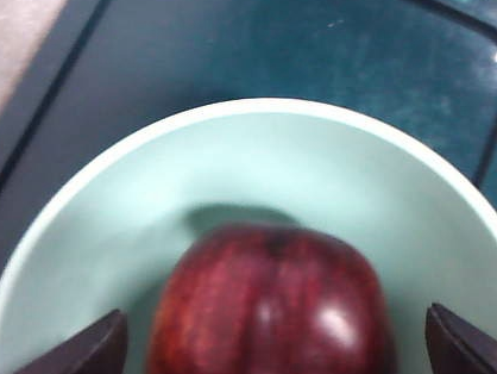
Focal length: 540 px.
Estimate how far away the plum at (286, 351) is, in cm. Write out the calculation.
Physical size: about 5.9 cm
Edges: (148, 351), (394, 351)
Size in the image = 394 - 148 = 246 px
Distance from the camera = focal length * physical size / size in the image = 540 * 5.9 / 246 = 13.0 cm
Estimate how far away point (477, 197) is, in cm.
13.2
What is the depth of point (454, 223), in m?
0.14
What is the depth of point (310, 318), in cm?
12.4
